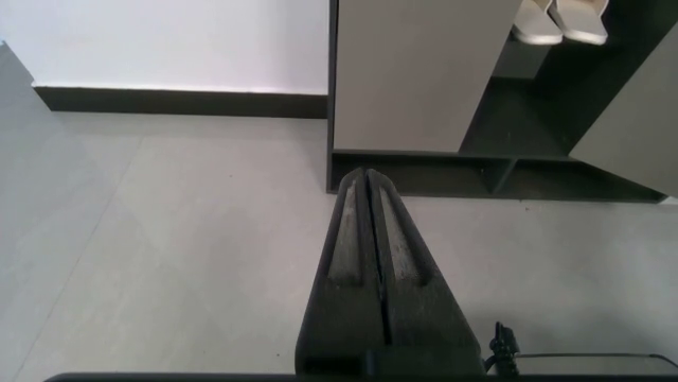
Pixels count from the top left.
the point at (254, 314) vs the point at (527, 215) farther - the point at (527, 215)
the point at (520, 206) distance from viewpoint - 62 centimetres
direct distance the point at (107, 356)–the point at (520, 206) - 67 centimetres
